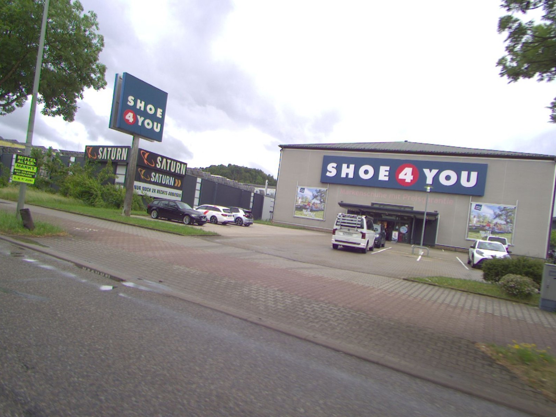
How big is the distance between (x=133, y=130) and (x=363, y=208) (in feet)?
79.1

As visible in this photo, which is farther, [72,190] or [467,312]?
[72,190]

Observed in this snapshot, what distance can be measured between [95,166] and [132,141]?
63.7ft

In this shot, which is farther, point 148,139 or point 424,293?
point 148,139

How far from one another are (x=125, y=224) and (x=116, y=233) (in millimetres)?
4335

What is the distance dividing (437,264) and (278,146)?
3154 cm

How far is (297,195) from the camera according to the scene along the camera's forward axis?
4443 centimetres

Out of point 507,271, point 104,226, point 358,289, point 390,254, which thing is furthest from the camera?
point 390,254

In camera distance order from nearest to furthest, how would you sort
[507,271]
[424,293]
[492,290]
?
[424,293]
[492,290]
[507,271]

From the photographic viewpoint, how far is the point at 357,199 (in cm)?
4129

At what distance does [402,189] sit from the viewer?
129 ft

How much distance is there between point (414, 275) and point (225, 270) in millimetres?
6991

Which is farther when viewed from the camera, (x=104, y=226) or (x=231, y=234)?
(x=231, y=234)

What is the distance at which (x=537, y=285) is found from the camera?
9.57 m

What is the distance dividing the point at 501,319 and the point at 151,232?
13.2 meters

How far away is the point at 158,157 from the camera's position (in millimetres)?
38239

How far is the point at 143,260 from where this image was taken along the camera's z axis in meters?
8.66

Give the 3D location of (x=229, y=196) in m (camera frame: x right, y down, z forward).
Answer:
(-7.49, -1.67, 52.80)

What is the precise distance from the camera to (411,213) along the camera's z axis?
34111mm

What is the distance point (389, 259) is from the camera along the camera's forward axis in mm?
17082

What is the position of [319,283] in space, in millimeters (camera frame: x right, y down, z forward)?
(1018, 1755, 8264)

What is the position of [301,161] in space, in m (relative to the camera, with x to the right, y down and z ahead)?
(3.12, -5.84, 44.71)

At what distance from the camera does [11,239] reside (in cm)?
960
